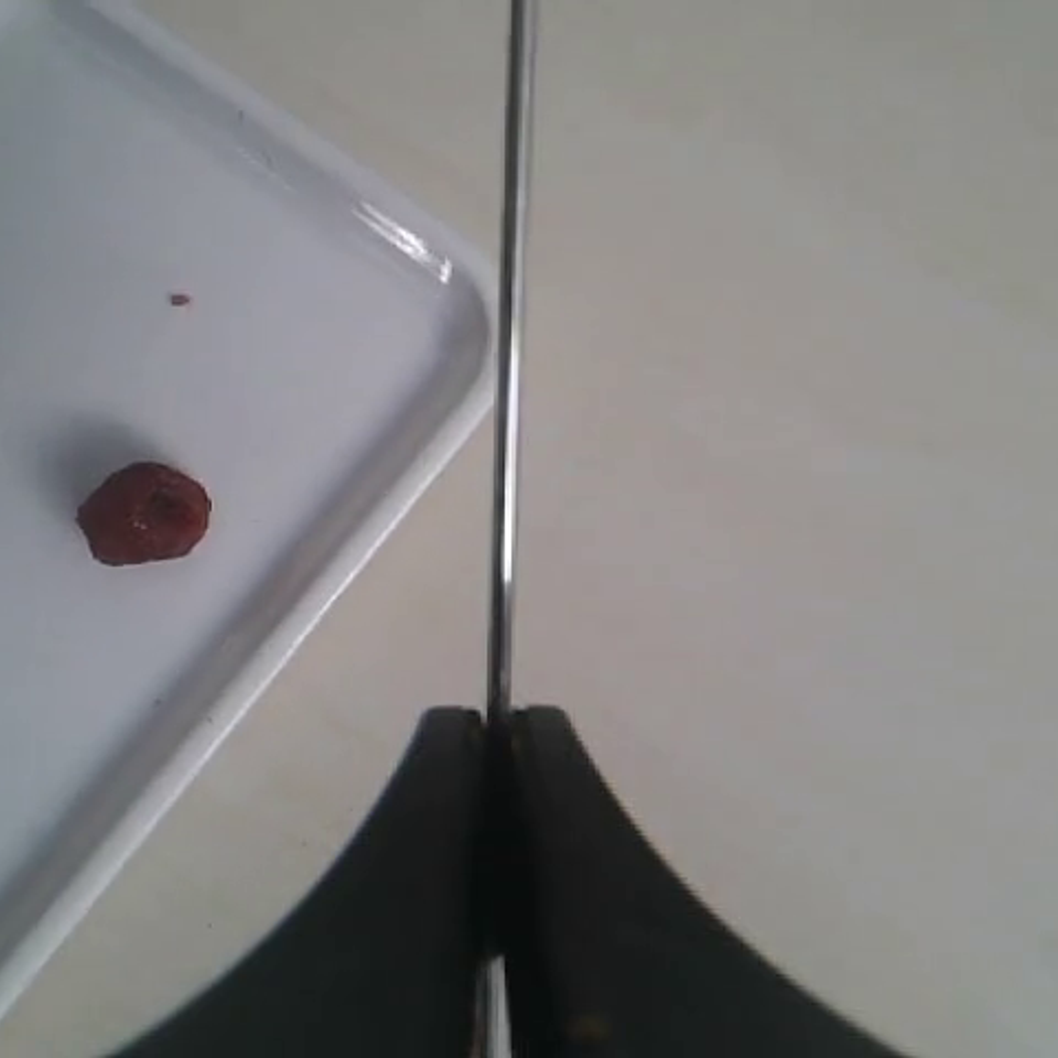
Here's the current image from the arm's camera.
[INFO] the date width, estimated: 1.1 inches
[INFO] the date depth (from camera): 9.5 inches
